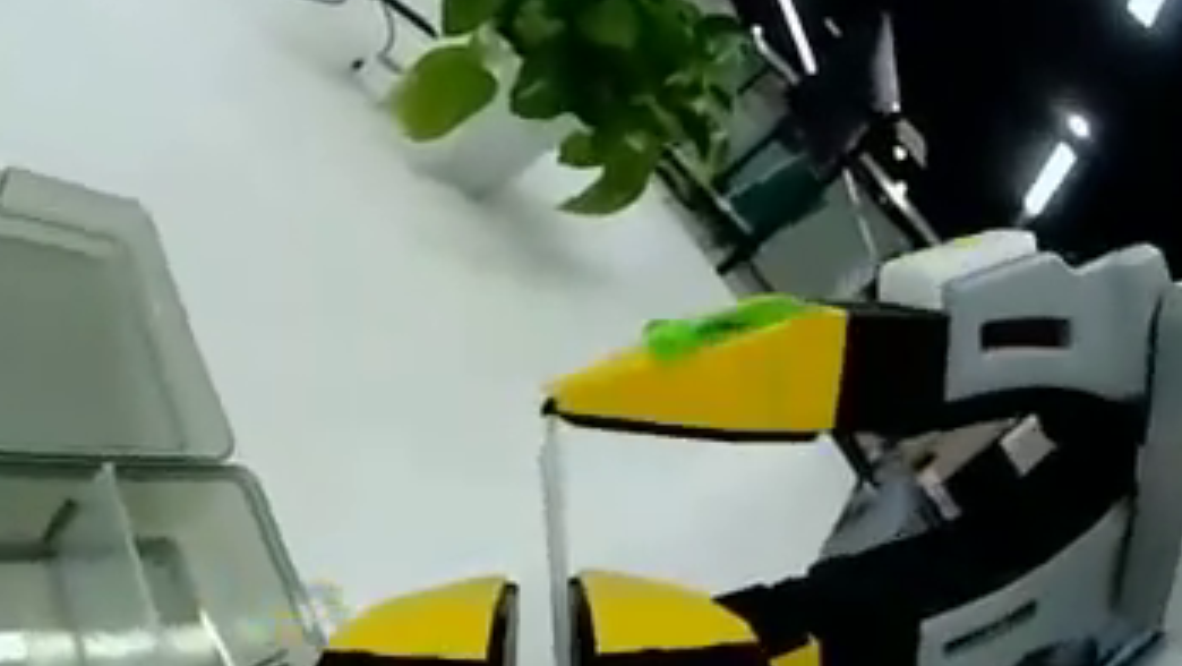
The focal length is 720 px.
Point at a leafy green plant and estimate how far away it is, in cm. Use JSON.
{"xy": [599, 42], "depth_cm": 56.8}
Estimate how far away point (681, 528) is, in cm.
54.7
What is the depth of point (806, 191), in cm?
192.1
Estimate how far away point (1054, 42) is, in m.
3.19
